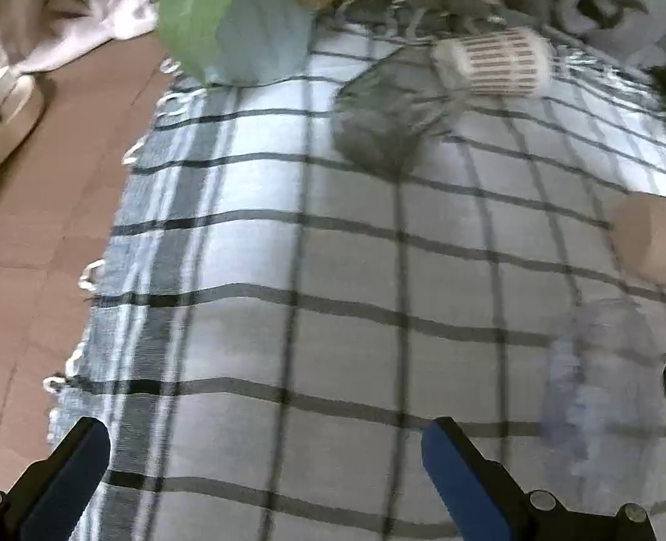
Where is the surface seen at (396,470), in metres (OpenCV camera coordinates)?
(0.035, 0.097, 0.171)

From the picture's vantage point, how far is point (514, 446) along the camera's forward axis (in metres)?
0.18

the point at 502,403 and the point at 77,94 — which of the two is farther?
the point at 77,94

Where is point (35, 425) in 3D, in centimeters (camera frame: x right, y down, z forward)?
(-18.1, 9.3, 17.0)

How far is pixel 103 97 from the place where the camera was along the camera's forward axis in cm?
32.4

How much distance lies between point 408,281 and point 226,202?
0.413 ft

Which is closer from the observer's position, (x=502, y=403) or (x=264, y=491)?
(x=264, y=491)

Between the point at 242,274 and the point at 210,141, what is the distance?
0.404 feet

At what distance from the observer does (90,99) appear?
32.6 cm

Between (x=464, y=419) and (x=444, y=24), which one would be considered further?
(x=444, y=24)

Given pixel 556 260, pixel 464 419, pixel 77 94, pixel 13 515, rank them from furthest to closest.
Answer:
pixel 77 94 > pixel 556 260 > pixel 464 419 > pixel 13 515

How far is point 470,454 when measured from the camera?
0.09 metres

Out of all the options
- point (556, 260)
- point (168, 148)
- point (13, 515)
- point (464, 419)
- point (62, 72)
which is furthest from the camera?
point (62, 72)

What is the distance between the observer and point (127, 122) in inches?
11.76

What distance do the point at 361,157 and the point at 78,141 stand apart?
260 millimetres

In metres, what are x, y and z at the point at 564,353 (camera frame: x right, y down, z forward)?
(0.145, 0.045, 0.202)

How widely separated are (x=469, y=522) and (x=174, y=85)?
38.3cm

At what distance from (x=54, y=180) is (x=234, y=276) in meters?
0.21

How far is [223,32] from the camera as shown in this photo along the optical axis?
0.823ft

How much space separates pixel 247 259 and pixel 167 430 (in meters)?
0.11

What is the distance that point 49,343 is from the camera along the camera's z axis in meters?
0.20

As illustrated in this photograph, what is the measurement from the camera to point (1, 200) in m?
0.26

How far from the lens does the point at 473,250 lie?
0.23 metres
